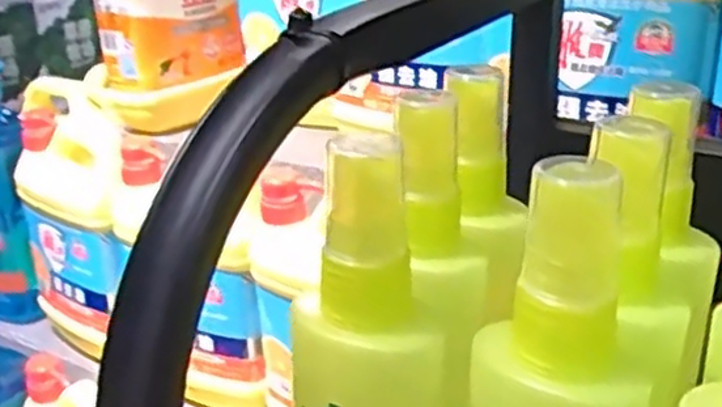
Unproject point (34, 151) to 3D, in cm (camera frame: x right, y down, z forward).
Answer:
(-30.5, -4.9, 77.7)

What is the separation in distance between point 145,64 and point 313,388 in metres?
0.560

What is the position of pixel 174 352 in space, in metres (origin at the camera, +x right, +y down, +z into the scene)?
(-0.047, 0.038, 0.211)

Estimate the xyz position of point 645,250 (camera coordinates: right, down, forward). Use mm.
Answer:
(73, 12, 217)

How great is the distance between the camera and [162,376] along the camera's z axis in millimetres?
212

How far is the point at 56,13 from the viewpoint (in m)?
2.248

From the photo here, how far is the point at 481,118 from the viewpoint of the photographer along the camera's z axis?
0.270 metres

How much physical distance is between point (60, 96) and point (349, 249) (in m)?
0.753

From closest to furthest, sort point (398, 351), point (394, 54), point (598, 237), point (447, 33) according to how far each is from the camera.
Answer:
point (598, 237) < point (398, 351) < point (394, 54) < point (447, 33)

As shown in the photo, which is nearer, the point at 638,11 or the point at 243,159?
the point at 243,159

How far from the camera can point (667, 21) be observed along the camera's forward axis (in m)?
0.496

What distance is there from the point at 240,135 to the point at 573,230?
91 millimetres

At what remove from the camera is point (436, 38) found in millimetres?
299

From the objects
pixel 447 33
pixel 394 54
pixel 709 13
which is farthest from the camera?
pixel 709 13

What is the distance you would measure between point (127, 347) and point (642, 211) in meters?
0.135

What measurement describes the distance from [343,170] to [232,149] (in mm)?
38

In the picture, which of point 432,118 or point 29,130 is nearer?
point 432,118

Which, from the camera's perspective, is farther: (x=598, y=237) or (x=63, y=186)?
(x=63, y=186)

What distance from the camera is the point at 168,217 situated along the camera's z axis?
0.709ft

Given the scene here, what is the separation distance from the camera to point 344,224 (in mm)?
205

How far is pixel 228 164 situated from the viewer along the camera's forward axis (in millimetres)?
218

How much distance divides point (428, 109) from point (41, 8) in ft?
7.328

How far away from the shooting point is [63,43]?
90.78 inches
